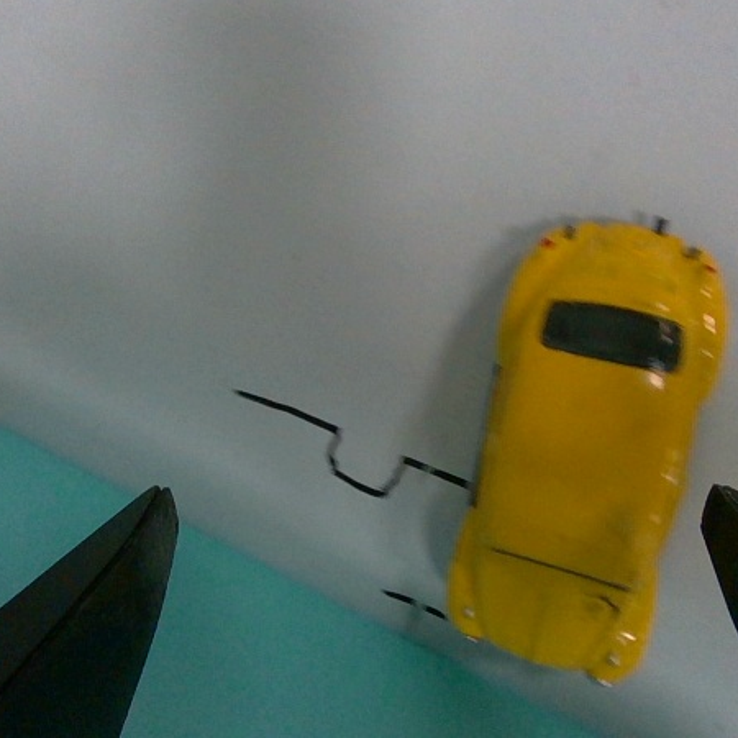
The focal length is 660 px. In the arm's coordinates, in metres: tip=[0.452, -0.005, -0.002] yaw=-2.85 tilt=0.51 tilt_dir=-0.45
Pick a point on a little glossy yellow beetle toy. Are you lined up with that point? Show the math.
Little glossy yellow beetle toy: pixel (612, 323)
Going straight down, the gripper lands at: (485, 422)
Error right in the image ~ 0.023 m
Error up in the image ~ 0.022 m
Image right, in the arm's axes = (cos(yaw), sin(yaw)) = (cos(-2.85), sin(-2.85)) = (-0.958, -0.287)
Image up, in the arm's axes = (-sin(yaw), cos(yaw)) = (0.287, -0.958)
Move = error right * image right + error up * image up = 0.023 * (-0.958, -0.287) + 0.022 * (0.287, -0.958) = (-0.016, -0.028) m
Target = tip + move = (0.452, -0.005) + (-0.016, -0.028) = (0.436, -0.033) m
Length of the move = sqrt((-0.016)**2 + (-0.028)**2) = 0.032 m
Lined up (within 0.02 m)? 0.032 >= 0.02, so no
